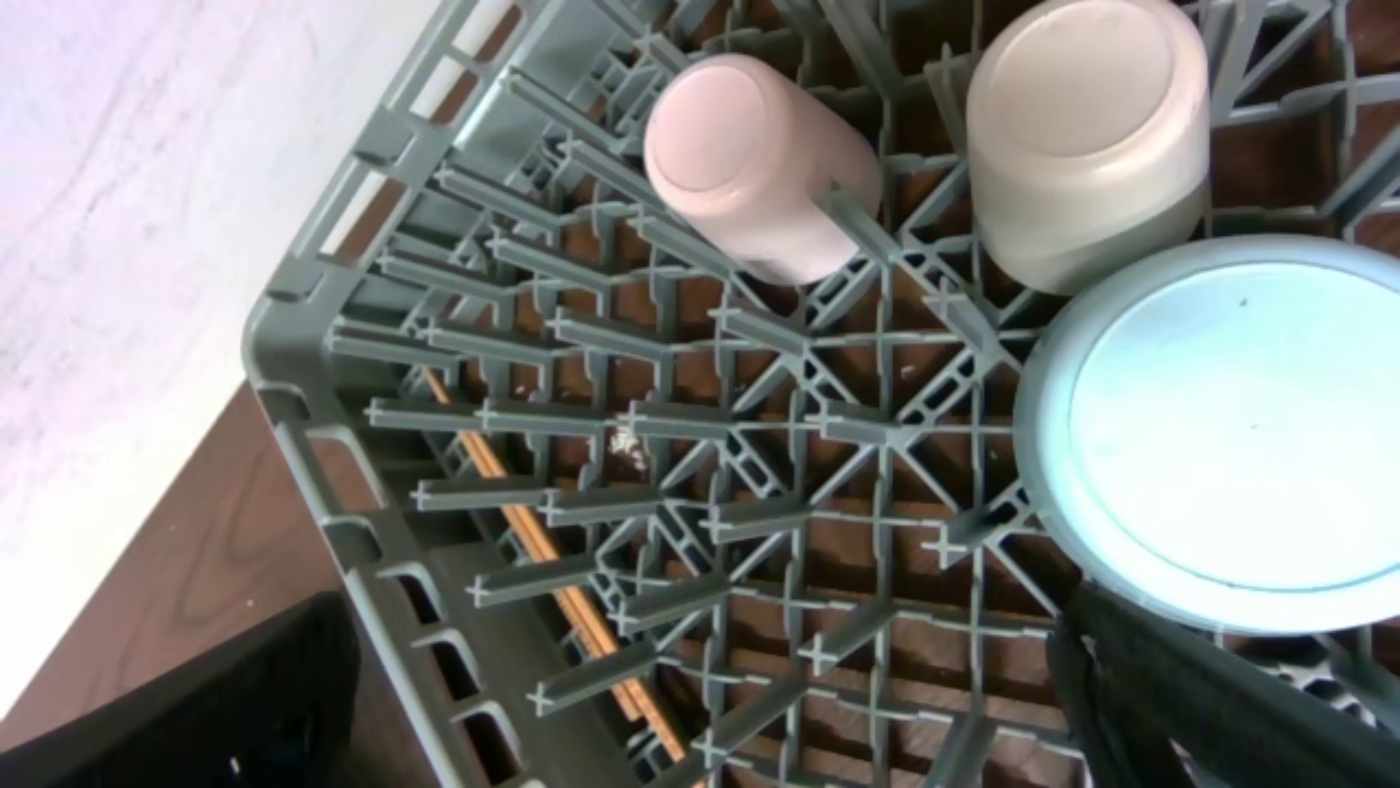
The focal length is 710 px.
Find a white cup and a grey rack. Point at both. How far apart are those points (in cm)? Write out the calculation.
White cup: at (751, 145), depth: about 23.5 cm
Grey rack: at (528, 195), depth: about 38.2 cm
Gap across the image: about 11.1 cm
Depth gap = 38.2 - 23.5 = 14.7 cm
Distance = sqrt(gap across the image^2 + depth gap^2) = sqrt(11.1^2 + 14.7^2) = 18.4 cm
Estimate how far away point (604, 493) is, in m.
0.333
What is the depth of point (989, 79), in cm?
19.8
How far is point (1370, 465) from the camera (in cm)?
16.2
